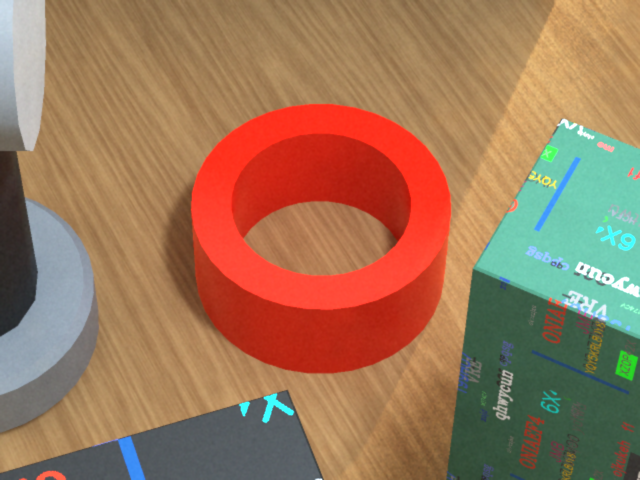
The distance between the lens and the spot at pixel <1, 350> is 80.0 cm.
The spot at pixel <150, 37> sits 95.1 cm from the camera.
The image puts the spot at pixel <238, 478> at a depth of 61.3 cm.
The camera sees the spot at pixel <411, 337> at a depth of 84.4 cm.
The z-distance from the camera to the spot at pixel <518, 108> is 92.7 cm.
